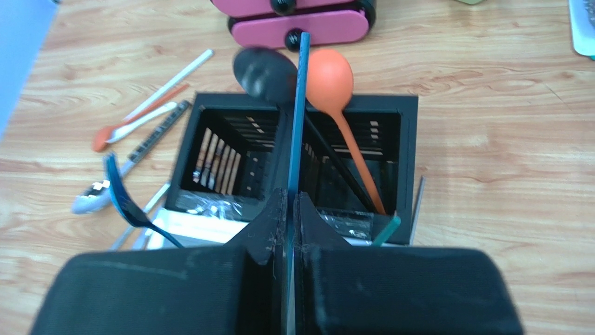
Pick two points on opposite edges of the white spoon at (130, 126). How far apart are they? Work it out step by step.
Real size ≈ 12.0 cm
Endpoints: (106, 141), (175, 101)
Size in pixels = √((175 − 106)² + (141 − 101)²) = 80 px
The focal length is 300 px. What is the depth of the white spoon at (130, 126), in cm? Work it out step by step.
Depth = focal length × real size / size in pixels = 300 × 12.0 / 80 = 45.0 cm
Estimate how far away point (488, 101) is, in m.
0.331
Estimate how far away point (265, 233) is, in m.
0.095
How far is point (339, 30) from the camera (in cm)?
37.7
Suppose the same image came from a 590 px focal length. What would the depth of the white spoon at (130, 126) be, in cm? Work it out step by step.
Depth = focal length × real size / size in pixels = 590 × 12.0 / 80 = 88.5 cm
